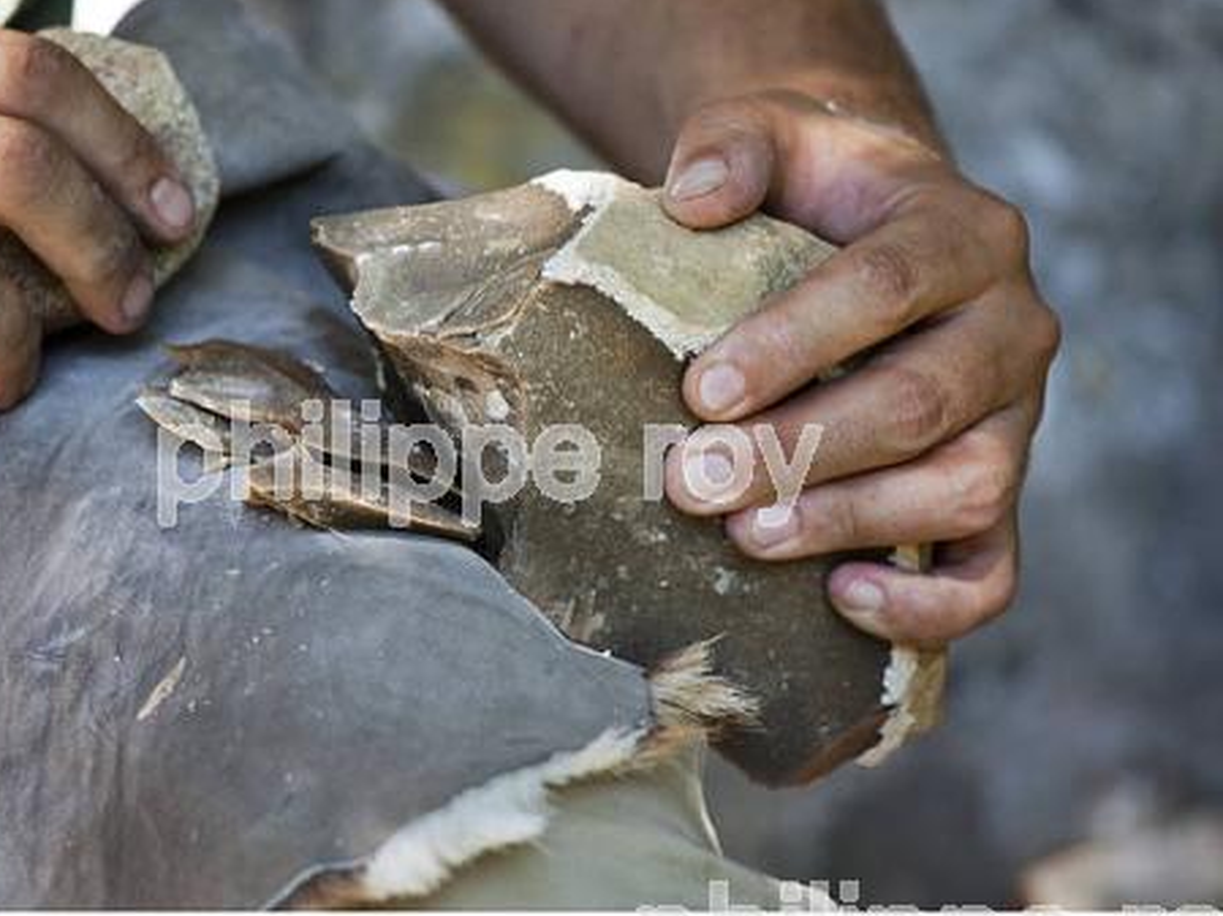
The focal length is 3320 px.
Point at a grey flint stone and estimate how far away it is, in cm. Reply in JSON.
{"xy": [615, 373], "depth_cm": 70.4}
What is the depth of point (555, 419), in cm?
70.3
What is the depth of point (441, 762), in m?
0.63
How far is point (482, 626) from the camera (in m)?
0.66
